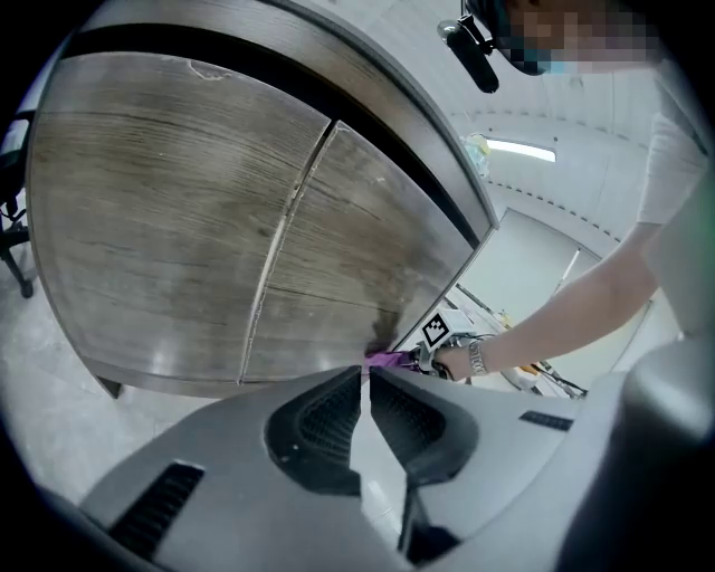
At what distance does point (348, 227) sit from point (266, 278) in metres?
0.117

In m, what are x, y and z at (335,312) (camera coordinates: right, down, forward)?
(-0.041, 0.046, 0.275)

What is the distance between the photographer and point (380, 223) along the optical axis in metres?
0.213

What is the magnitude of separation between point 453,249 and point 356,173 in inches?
9.60

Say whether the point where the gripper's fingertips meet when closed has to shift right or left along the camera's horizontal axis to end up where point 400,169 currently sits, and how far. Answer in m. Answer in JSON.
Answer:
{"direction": "right", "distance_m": 0.040}

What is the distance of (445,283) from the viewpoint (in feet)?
1.209

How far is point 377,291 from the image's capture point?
0.941 feet

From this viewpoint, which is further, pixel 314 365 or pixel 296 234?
pixel 314 365

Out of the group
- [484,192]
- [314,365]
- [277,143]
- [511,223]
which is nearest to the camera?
[277,143]

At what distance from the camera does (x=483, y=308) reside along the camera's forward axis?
2784 mm

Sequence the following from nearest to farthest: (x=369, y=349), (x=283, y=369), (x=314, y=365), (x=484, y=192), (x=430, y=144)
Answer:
(x=430, y=144)
(x=484, y=192)
(x=283, y=369)
(x=314, y=365)
(x=369, y=349)

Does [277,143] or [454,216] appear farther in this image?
[454,216]

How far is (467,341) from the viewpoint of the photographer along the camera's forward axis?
284 mm

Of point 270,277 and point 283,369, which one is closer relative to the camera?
point 270,277

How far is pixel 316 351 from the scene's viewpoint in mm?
318

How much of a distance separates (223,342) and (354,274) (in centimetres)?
23.0

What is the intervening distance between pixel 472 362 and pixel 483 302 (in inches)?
140.19

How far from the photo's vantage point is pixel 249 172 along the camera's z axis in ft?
0.395

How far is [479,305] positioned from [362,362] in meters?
3.503

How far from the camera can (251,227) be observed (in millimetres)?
150

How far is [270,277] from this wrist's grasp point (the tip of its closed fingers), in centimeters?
15.6

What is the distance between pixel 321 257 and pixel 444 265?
0.253 m

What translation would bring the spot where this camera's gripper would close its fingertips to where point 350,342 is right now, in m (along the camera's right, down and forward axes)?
(-0.029, 0.070, 0.238)

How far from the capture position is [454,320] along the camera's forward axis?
299mm

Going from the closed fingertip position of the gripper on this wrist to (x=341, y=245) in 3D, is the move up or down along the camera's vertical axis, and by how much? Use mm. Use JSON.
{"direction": "up", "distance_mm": 103}

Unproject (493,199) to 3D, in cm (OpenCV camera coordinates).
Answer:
(294.7, -189.8, 294.0)

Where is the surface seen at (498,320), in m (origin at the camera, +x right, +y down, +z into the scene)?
(2.352, 0.602, 2.370)
